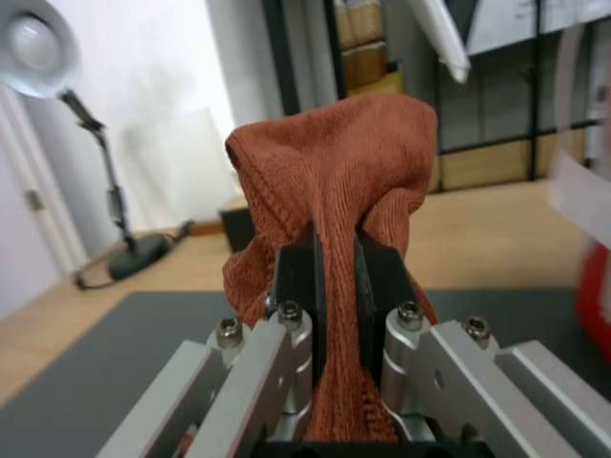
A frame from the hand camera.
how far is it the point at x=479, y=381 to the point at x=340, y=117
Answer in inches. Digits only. 4.9
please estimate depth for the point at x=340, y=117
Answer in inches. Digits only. 6.5
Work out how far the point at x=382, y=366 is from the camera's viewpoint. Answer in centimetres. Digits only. 9.0
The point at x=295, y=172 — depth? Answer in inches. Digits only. 5.7
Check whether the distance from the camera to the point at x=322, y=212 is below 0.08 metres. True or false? False
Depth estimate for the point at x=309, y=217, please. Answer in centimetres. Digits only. 13.6
